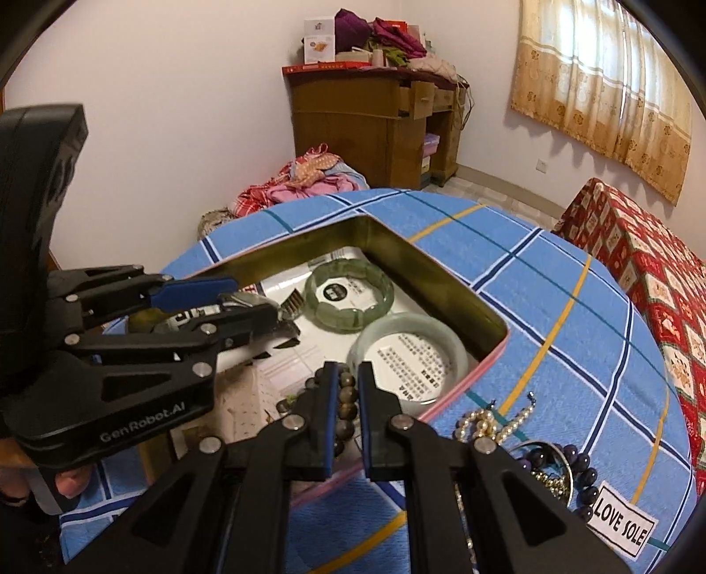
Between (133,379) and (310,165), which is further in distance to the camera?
(310,165)

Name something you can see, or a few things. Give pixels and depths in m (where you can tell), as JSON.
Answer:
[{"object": "metal tin", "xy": [441, 282], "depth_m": 0.169}, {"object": "pale jade bangle", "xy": [412, 353]}, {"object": "brown bead bracelet", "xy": [347, 398]}, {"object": "green segmented bracelet", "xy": [348, 296]}, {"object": "pearl strand", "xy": [490, 419]}]

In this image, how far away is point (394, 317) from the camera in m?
0.178

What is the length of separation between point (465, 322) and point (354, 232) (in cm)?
11.6

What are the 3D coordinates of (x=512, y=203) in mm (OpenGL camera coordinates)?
(1262, 732, -1653)

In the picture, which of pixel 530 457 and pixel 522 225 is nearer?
pixel 530 457

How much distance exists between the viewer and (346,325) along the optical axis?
18.0 centimetres

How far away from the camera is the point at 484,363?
117mm

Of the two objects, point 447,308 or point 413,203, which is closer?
point 447,308

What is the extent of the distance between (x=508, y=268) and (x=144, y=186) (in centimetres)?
110.6

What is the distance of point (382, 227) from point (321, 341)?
0.317 ft

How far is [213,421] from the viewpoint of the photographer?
13.9cm

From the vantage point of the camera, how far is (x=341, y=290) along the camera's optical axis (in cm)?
21.0

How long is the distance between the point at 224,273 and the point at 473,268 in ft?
0.681

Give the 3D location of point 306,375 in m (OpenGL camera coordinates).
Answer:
(-0.024, -0.047, -0.164)

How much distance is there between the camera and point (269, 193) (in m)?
1.031

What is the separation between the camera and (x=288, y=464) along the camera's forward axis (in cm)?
6.6

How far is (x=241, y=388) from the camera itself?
155 millimetres
